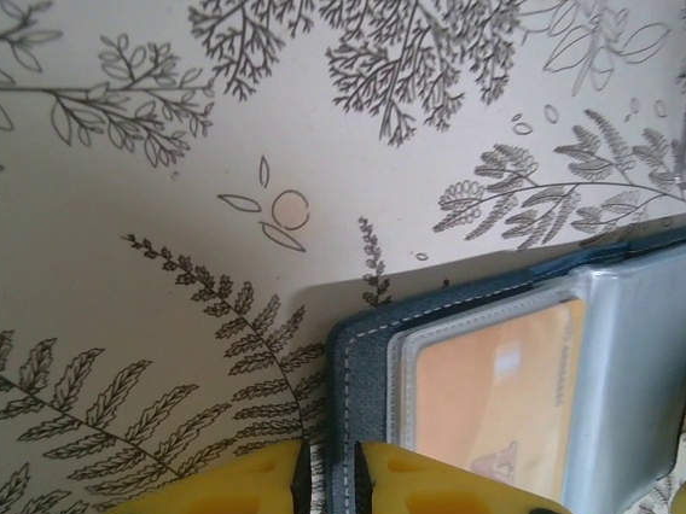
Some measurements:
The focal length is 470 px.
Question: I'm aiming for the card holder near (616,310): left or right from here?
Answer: right

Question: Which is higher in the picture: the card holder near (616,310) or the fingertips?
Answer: the card holder near (616,310)

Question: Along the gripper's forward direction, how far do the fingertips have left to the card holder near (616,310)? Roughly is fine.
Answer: 2 in

